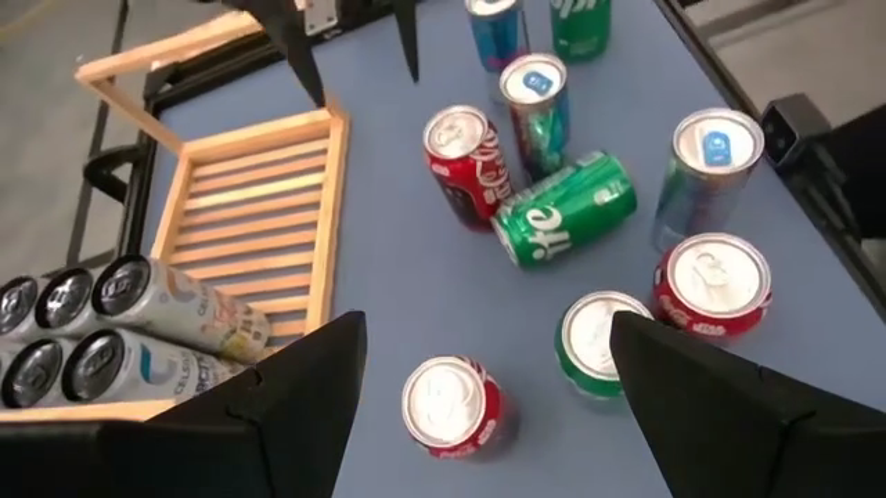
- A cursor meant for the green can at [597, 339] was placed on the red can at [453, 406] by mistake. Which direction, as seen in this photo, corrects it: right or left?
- Right
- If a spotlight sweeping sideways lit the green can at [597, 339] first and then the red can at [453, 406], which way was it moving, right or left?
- Left
